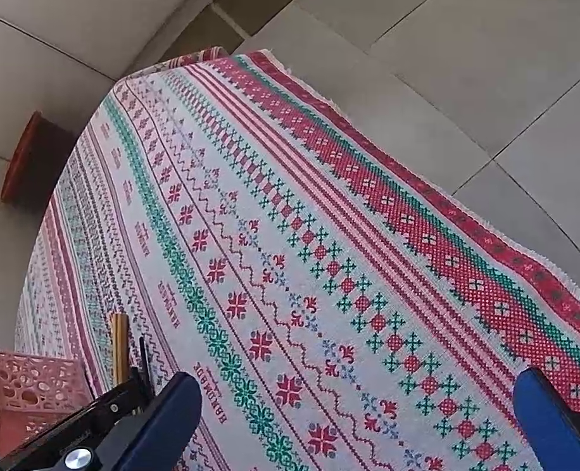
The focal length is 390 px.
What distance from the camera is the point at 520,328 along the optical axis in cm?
12.5

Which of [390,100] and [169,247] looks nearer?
[169,247]

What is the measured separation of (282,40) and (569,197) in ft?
2.02

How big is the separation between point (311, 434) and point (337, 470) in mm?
21

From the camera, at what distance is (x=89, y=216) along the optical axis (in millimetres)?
399

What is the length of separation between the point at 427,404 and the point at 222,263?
0.14 meters

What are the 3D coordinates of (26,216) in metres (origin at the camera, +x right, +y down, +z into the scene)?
(-0.789, -0.074, 0.964)

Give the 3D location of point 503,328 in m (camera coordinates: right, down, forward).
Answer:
(0.079, 0.034, 0.127)

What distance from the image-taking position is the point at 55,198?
48.5cm

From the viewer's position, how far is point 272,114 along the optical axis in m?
0.25

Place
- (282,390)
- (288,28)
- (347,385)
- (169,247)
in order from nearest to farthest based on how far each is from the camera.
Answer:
(347,385), (282,390), (169,247), (288,28)

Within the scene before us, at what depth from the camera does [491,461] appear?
0.11m

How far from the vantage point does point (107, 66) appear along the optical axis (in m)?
1.02

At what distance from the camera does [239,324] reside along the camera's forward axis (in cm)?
20.8

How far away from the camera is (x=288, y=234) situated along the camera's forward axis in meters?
0.20

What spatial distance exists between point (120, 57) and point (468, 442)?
1.24 meters

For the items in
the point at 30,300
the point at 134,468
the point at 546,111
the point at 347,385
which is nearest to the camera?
the point at 134,468

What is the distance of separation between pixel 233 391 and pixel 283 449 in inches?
1.74

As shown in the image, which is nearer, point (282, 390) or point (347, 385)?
point (347, 385)

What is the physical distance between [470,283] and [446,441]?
64mm

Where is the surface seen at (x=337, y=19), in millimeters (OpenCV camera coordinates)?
(72, -403, 646)

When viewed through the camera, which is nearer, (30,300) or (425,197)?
(425,197)

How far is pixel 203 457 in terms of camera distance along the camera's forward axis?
7.99 inches
